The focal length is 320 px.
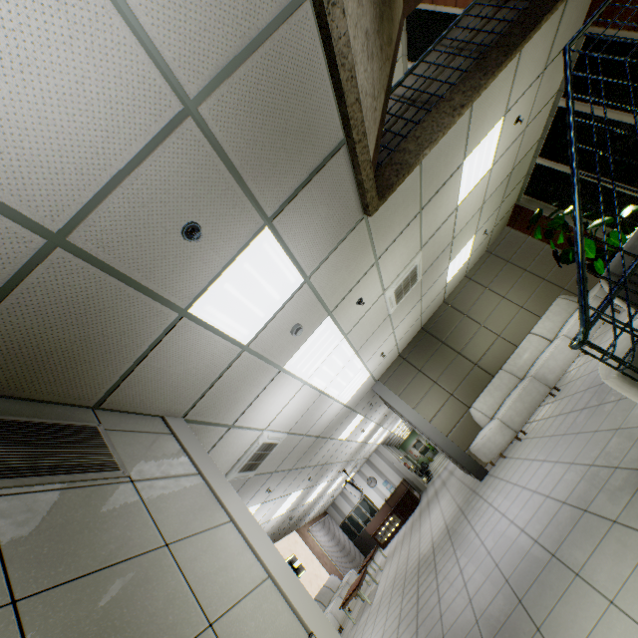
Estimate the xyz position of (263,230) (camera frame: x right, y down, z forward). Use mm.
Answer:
(-463, -738, 2668)

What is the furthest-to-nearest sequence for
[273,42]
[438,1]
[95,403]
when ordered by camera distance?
[438,1]
[95,403]
[273,42]

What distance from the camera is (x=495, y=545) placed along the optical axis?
13.5ft

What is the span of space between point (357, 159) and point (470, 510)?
6.90 metres

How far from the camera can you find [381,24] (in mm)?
3420

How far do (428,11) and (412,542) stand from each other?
1337cm

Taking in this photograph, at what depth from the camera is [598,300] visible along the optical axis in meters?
7.22

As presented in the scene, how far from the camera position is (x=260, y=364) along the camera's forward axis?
3.86 m

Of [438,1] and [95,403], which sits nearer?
[95,403]

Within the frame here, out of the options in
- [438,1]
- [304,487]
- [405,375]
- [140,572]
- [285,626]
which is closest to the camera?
[140,572]

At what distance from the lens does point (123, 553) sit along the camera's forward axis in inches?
65.9

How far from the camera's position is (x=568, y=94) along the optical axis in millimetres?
3256

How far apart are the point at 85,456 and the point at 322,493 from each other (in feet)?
45.0

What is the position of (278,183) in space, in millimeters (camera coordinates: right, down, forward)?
(-315, -1054, 2490)

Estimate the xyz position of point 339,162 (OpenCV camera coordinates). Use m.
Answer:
(0.18, -1.39, 2.84)

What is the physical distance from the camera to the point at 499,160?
580 cm

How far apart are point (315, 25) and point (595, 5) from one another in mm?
5642

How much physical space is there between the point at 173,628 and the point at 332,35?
11.2 ft

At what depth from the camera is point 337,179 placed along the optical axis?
116 inches

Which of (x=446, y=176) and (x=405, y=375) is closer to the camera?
(x=446, y=176)

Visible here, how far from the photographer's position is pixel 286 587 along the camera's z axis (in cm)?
234

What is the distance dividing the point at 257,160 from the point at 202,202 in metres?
0.49
